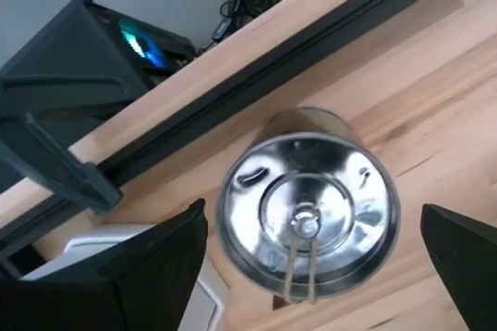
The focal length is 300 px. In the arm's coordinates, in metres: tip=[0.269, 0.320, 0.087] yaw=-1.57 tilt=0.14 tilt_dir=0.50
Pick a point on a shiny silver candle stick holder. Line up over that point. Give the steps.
Shiny silver candle stick holder: pixel (307, 216)
Spot straight below the gripper: (318, 213)
Error right in the picture ≈ -0.004 m
Error up in the picture ≈ -0.001 m
Picture right, in the arm's axes = (cos(yaw), sin(yaw)) = (cos(-1.57), sin(-1.57)) = (0.001, -1.000)
Picture up, in the arm's axes = (-sin(yaw), cos(yaw)) = (1.000, 0.001)
Move = error right × picture right + error up × picture up = -0.004 × (0.001, -1.000) + (-0.001) × (1.000, 0.001) = (-0.001, 0.004) m
Target = tip + move = (0.269, 0.320) + (-0.001, 0.004) = (0.268, 0.324) m
Distance to move = √((-0.001)² + 0.004²) = 0.004 m
Lined up already (within 0.02 m)? 0.004 < 0.02, so yes
